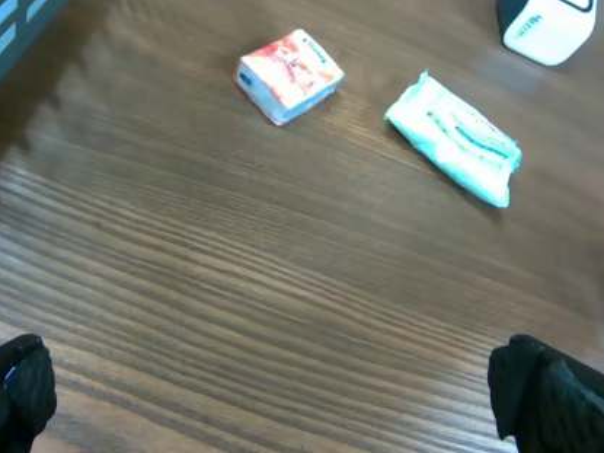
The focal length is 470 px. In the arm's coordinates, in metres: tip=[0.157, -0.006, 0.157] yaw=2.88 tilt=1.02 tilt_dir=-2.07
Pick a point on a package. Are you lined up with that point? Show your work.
Package: pixel (444, 127)
Where the gripper would land, going straight down: (151, 420)
Offset right in the picture ≈ 0.203 m
Offset up in the picture ≈ 0.221 m
Picture right, in the arm's axes = (cos(yaw), sin(yaw)) = (cos(2.88), sin(2.88)) = (-0.966, 0.259)
Picture up, in the arm's axes = (-sin(yaw), cos(yaw)) = (-0.259, -0.966)
Move = offset right × picture right + offset up × picture up = 0.203 × (-0.966, 0.259) + 0.221 × (-0.259, -0.966) = (-0.253, -0.161) m
New position = tip + move = (0.157, -0.006) + (-0.253, -0.161) = (-0.096, -0.167) m
Distance to move = √((-0.253)² + (-0.161)²) = 0.300 m
Lined up (within 0.02 m)? 0.300 ≥ 0.02, so no
